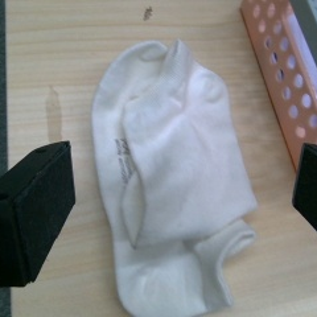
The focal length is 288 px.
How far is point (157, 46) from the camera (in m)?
0.21
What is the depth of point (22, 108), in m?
0.20
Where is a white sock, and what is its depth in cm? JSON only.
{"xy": [169, 192], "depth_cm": 16.1}
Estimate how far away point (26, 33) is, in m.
0.22
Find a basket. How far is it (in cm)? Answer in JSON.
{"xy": [313, 111], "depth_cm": 18.2}
